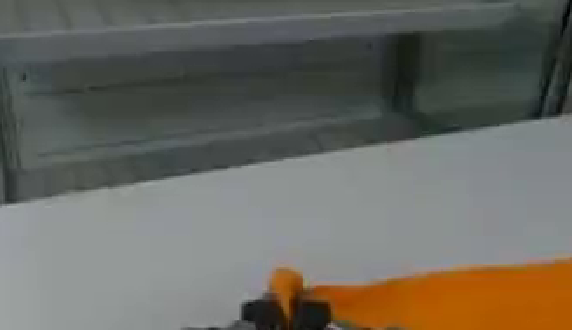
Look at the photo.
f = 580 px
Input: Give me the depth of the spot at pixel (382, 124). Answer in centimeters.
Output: Looks like 143 cm.
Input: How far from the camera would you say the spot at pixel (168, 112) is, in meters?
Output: About 1.23 m.
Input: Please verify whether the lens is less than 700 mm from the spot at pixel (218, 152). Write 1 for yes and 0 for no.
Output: 0
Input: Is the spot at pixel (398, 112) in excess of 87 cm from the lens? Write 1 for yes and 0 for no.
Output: 1
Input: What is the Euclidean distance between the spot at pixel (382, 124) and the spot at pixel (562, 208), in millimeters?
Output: ~1125 mm
